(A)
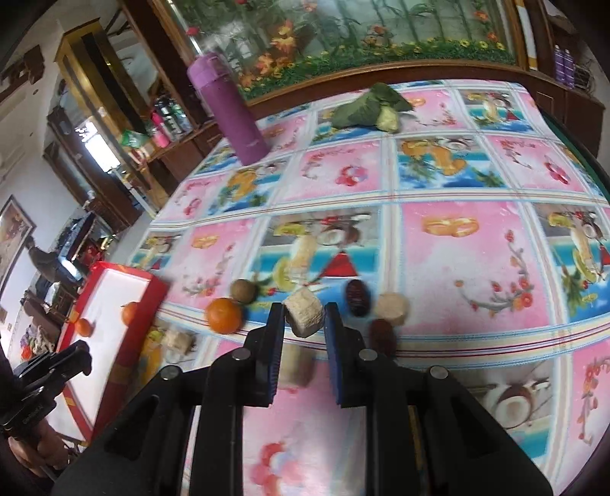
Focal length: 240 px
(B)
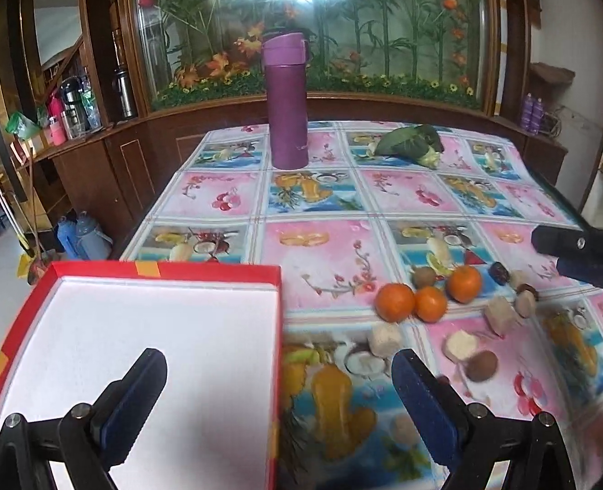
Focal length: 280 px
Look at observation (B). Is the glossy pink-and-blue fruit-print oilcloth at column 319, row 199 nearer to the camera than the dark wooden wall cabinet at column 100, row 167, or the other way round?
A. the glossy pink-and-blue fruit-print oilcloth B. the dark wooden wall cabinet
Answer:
A.
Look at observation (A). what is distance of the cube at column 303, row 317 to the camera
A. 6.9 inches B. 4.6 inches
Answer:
B.
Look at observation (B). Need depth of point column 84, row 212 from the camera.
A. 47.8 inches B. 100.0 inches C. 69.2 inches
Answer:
A.
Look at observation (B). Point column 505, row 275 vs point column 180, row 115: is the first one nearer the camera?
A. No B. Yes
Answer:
B.
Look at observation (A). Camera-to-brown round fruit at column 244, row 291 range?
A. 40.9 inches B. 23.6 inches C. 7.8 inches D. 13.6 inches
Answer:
C.
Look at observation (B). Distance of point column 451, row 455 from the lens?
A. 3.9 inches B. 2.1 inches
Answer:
B.
